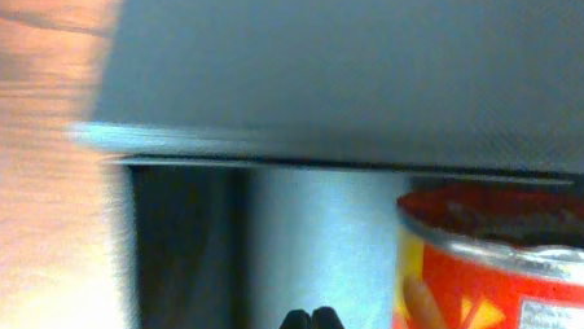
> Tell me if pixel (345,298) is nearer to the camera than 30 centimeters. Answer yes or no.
Yes.
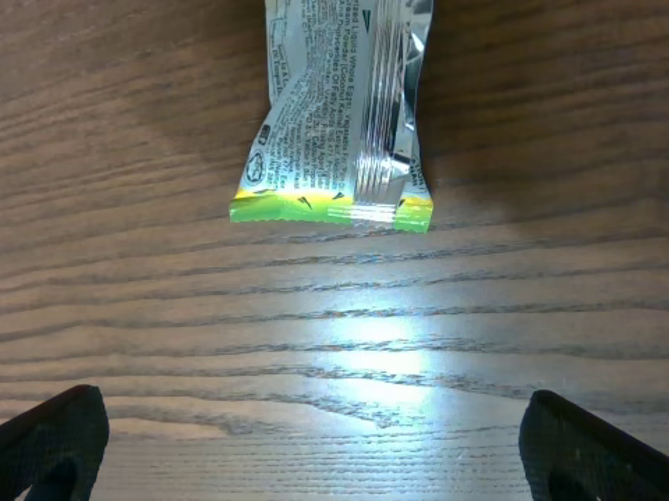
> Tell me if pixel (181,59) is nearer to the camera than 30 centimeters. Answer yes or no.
Yes.
